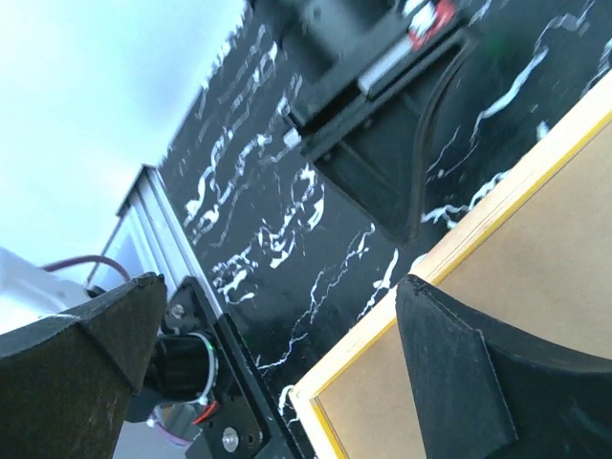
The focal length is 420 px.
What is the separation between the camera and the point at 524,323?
0.721 ft

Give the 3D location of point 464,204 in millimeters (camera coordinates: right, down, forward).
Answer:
(101, -16, 266)

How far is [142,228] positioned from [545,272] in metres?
0.48

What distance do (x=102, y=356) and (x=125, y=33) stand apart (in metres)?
0.46

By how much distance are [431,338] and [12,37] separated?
493mm

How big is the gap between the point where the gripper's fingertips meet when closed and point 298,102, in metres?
0.10

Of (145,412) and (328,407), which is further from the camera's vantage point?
(145,412)

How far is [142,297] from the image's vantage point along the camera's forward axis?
0.13 m

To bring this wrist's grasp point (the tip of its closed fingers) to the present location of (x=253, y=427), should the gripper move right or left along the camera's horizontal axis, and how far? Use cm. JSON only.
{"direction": "left", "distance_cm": 3.3}

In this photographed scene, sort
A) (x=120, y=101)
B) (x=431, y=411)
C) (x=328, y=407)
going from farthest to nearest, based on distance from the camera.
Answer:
(x=120, y=101) > (x=328, y=407) > (x=431, y=411)

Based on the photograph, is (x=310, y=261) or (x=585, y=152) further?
(x=310, y=261)

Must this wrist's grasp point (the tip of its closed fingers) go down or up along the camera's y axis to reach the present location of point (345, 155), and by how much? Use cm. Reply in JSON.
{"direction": "up", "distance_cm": 6.0}

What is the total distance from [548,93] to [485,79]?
0.04 meters

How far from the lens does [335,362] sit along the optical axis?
284 mm

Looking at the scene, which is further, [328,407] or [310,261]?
[310,261]

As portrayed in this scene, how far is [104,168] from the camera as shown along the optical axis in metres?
0.55

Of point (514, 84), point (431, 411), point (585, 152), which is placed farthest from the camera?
point (514, 84)

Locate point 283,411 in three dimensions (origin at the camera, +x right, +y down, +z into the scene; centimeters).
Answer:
(-1.8, 14.7, 33.2)

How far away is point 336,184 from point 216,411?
0.26 metres

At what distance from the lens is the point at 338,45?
19.6 centimetres

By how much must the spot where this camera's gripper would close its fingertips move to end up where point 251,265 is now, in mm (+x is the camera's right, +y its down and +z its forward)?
(-42, 15, 244)

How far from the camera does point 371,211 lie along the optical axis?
24.4cm

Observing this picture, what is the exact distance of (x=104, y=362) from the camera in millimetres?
102

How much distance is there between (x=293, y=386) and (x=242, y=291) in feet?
0.34

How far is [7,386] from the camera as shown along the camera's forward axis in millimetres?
67

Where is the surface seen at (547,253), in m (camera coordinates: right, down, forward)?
(0.128, 0.013, 0.221)

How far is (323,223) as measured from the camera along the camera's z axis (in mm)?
341
